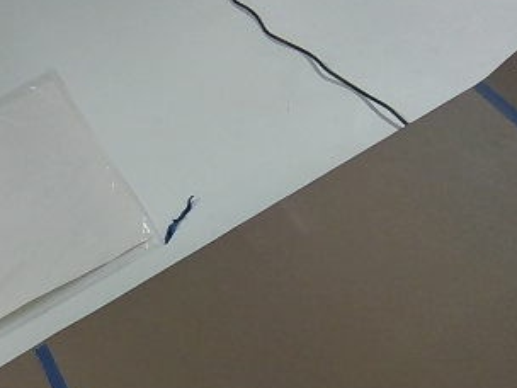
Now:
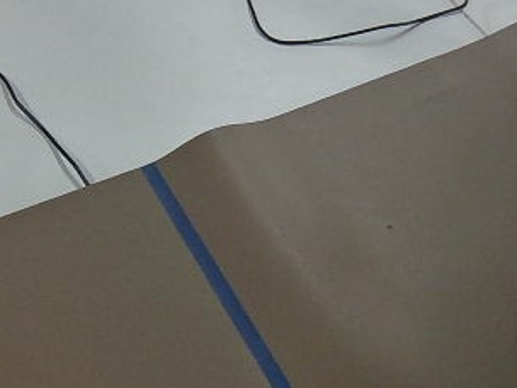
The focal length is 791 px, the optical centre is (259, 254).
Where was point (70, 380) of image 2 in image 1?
[471, 248]
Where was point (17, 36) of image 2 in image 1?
[307, 17]
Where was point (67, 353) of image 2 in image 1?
[461, 229]
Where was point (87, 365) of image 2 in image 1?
[480, 235]
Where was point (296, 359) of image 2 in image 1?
out of view
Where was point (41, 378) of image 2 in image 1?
[448, 250]
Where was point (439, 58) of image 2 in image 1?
out of view
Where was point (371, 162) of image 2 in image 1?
out of view
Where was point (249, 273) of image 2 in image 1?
out of view
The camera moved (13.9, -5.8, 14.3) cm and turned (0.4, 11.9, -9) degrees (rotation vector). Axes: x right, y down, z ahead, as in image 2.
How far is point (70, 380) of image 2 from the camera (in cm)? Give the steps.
In image 1: (471, 248)
Lens distortion: small
With the camera's turn undone = (471, 248) rotated by (-0.4, -11.9, 9) degrees = (301, 273)
Shift in x = 301 − 70 = 231 px
Pixels from centre = 301 − 259 = 42 px
Depth = (focal length × move right − pixels from centre × move ahead) / shift = (791 × 13.9 − 42 × 14.3) / 231 = (10994.9 − 600.6) / 231 = 10394.3 / 231 = 45.0 cm
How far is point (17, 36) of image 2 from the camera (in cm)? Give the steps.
In image 1: (307, 17)
Lens distortion: small
With the camera's turn undone = (307, 17) rotated by (-0.4, -11.9, 9) degrees = (179, 20)
Shift in x = 179 − 17 = 162 px
Pixels from centre = 179 − 259 = -80 px
Depth = (focal length × move right − pixels from centre × move ahead) / shift = (791 × 13.9 − (-80) × 14.3) / 162 = (10994.9 − (-1144)) / 162 = 12138.9 / 162 = 74.9 cm
